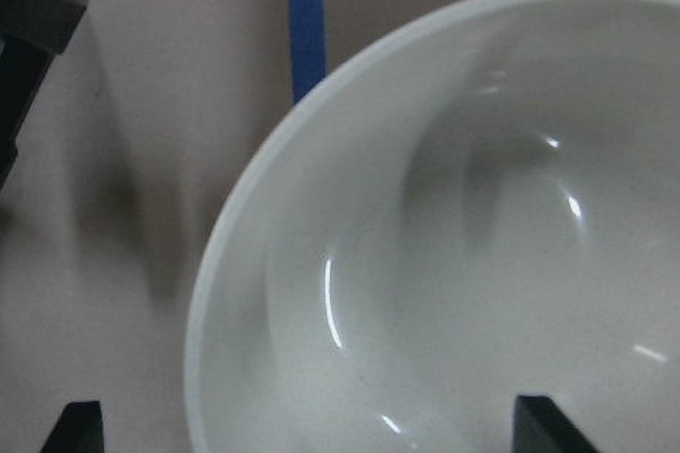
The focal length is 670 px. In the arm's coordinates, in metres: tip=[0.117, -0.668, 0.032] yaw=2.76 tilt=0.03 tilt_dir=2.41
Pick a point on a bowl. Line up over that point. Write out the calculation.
Bowl: pixel (467, 228)
Going straight down, the gripper lands at: (294, 369)
Offset right in the image ≈ 0.053 m
Offset up in the image ≈ 0.035 m
Image right, in the arm's axes = (cos(yaw), sin(yaw)) = (cos(2.76), sin(2.76)) = (-0.928, 0.372)
Image up, in the arm's axes = (-sin(yaw), cos(yaw)) = (-0.372, -0.928)
Move = offset right * image right + offset up * image up = 0.053 * (-0.928, 0.372) + 0.035 * (-0.372, -0.928) = (-0.062, -0.013) m
New position = tip + move = (0.117, -0.668) + (-0.062, -0.013) = (0.055, -0.681) m
Distance to move = sqrt((-0.062)^2 + (-0.013)^2) = 0.063 m
Already lined up (within 0.02 m)? 0.063 >= 0.02, so no
